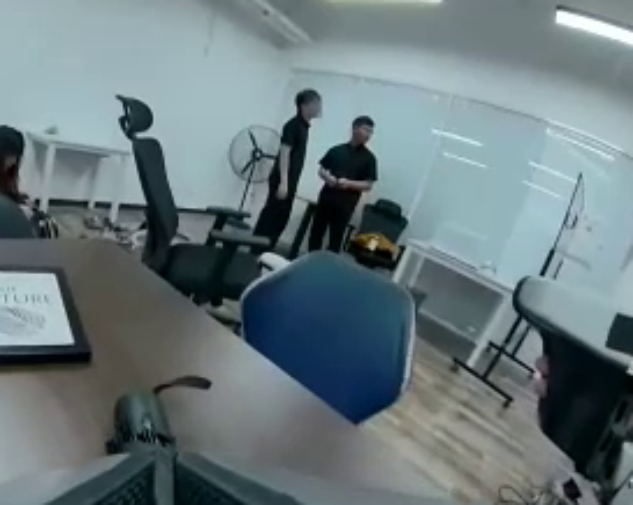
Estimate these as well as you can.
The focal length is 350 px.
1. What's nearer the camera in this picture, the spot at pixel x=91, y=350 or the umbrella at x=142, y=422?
umbrella at x=142, y=422
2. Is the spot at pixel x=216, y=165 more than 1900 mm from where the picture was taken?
yes
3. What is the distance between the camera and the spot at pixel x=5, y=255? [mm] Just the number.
350
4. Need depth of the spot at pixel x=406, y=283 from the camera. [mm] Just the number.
3892
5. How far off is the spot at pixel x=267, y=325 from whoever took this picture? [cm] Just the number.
88.1
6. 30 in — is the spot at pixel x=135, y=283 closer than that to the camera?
yes
